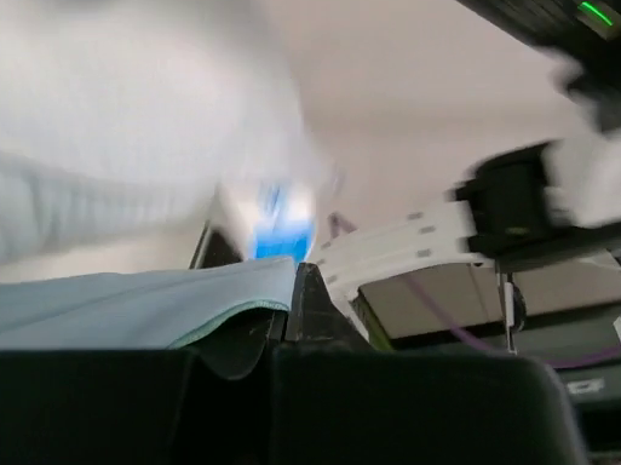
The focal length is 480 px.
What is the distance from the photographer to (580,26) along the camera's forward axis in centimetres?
14.1

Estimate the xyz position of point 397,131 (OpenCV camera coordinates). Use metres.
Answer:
(0.135, -0.157, 0.730)

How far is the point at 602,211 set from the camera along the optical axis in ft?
1.11

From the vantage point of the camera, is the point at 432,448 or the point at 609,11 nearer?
the point at 432,448

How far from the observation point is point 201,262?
59.7 centimetres

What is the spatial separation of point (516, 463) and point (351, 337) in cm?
5.7

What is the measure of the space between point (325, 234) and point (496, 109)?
372mm

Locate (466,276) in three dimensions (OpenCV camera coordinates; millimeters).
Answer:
(1143, 321, 3468)

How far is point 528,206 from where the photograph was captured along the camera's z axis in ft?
1.26

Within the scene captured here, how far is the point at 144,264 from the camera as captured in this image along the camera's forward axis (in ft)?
1.66

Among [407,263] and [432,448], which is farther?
[407,263]

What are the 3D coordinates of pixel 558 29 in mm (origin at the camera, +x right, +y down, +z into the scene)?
(78, -63, 144)

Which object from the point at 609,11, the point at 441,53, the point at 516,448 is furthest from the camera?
the point at 441,53

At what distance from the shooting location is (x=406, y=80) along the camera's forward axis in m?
0.67

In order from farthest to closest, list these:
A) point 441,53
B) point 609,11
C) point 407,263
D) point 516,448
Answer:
point 441,53, point 407,263, point 609,11, point 516,448

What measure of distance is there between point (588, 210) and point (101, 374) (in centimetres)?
38.3

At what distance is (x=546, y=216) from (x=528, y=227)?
0.053ft

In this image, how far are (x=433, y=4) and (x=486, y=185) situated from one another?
1.020ft

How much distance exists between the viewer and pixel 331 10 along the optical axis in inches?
24.09

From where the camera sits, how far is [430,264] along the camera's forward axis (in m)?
0.43

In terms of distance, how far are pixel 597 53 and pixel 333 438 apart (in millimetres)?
172

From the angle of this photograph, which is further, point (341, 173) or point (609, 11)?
point (341, 173)

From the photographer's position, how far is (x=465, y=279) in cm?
349.4
